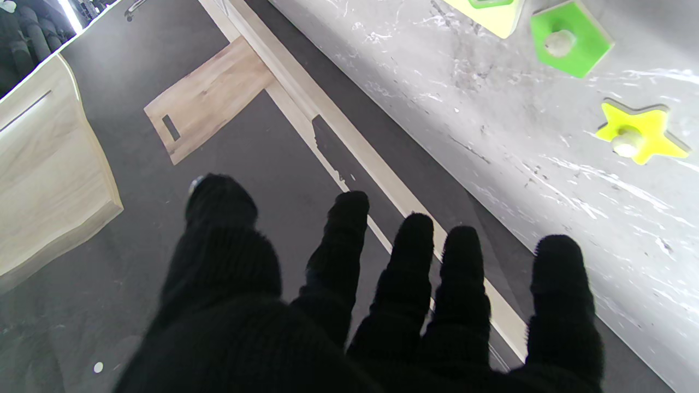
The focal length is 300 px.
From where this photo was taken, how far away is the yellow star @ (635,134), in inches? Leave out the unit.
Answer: 6.2
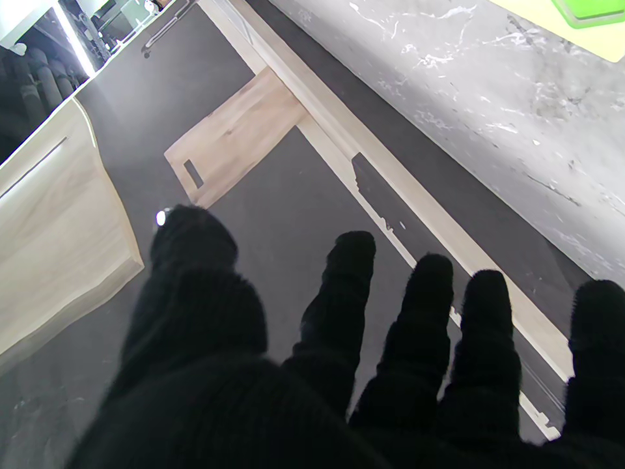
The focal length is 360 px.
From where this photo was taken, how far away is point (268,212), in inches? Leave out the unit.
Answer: 26.1
